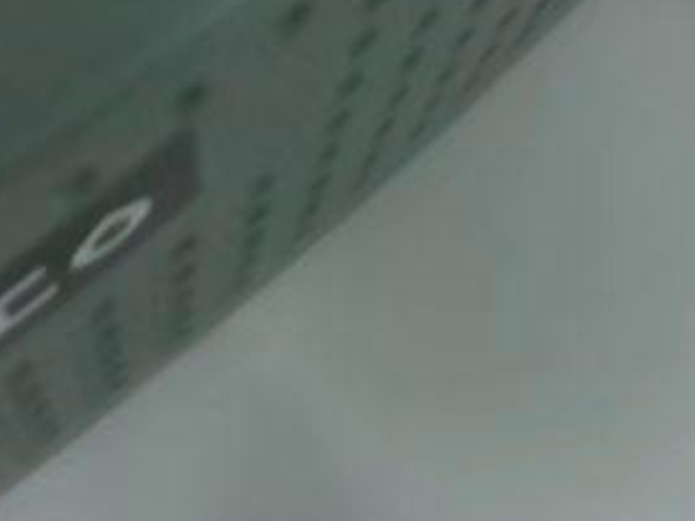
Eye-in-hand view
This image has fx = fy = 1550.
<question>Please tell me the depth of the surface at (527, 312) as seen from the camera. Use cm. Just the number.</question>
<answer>23.9</answer>
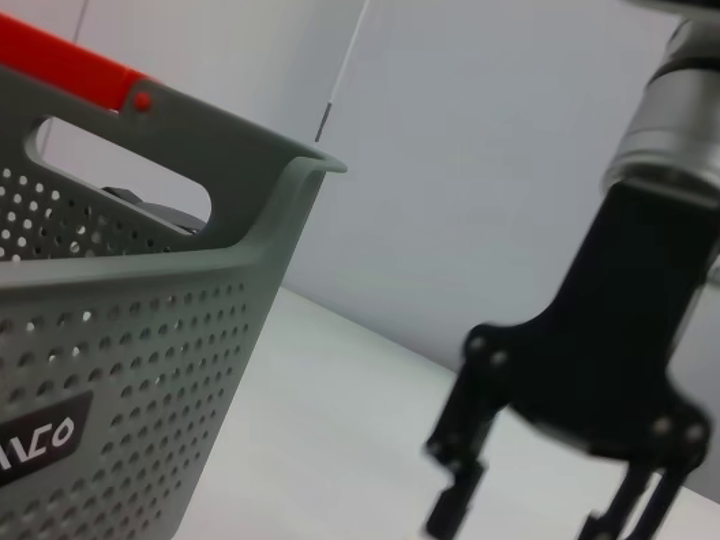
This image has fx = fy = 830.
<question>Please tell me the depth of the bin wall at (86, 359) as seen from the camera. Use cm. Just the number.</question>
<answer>23.1</answer>
